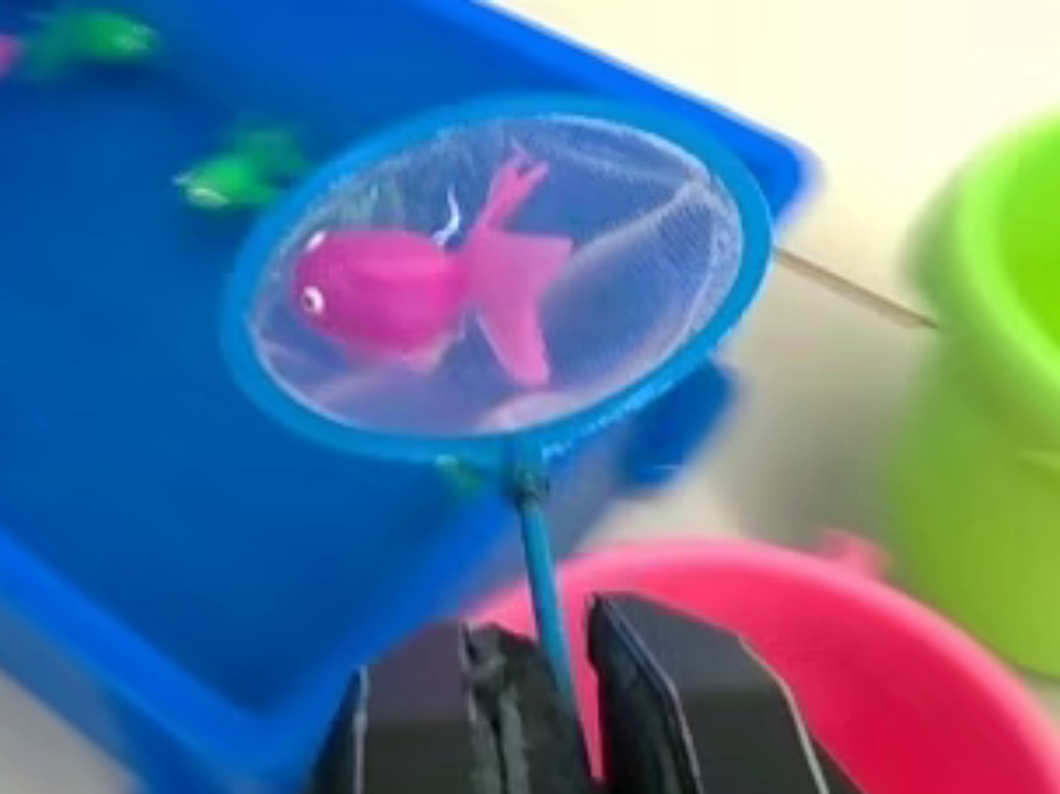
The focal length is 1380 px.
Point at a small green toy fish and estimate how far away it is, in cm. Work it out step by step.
Location: (82, 36)
Opposite edges: (26, 43), (159, 43)
Apparent size = 159 - 26 = 133 px
Physical size: about 4.1 cm
Distance from the camera = focal length * physical size / apparent size = 1380 * 4.1 / 133 = 42.5 cm
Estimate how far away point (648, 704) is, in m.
0.074
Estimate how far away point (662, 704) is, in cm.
7.3
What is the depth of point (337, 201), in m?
0.206
